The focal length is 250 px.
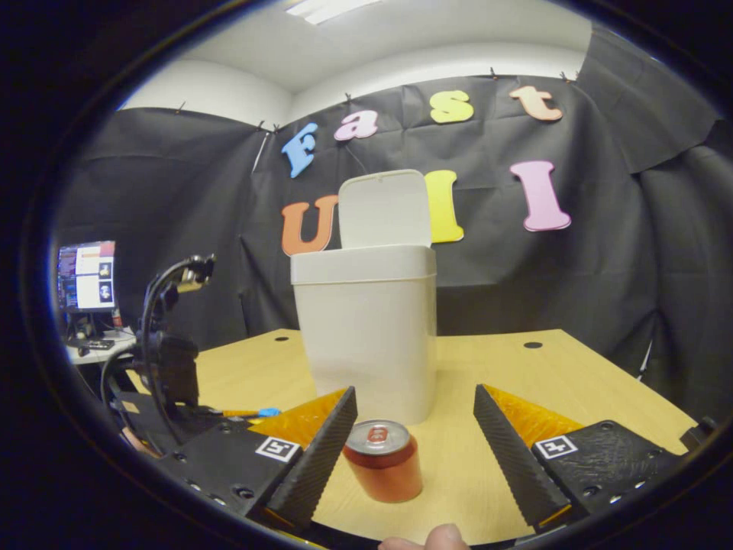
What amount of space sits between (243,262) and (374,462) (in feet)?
4.255

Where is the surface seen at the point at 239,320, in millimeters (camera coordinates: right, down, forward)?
(-702, 263, 1170)

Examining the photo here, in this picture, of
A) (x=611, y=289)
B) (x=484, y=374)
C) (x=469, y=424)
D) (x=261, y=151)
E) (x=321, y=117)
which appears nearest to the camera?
(x=469, y=424)

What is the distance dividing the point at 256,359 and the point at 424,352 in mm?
546

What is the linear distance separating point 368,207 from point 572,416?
0.580 m

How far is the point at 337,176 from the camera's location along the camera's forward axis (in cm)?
103.0

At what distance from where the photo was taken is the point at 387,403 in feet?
0.998

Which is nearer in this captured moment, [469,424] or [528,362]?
[469,424]

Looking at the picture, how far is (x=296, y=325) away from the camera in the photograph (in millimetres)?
1094

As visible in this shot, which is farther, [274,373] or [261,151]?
[261,151]

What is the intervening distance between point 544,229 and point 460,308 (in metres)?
0.418

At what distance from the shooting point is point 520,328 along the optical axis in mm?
680

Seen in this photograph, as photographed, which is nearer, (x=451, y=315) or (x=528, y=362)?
(x=528, y=362)

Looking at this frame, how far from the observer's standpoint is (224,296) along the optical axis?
1.122 metres

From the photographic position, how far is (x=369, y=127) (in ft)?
3.211

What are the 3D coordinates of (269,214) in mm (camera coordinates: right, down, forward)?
(-527, -361, 1193)

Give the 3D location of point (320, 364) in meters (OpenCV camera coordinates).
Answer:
(-0.073, 0.147, 0.332)

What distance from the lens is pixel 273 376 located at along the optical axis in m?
0.506

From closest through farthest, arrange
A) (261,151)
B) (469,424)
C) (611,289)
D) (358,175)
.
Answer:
(469,424)
(611,289)
(358,175)
(261,151)

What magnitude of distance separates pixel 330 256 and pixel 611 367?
23.47 inches

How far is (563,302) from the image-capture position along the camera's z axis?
1.976 ft

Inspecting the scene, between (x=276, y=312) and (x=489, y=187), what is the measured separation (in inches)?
43.93

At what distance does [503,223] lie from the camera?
692mm
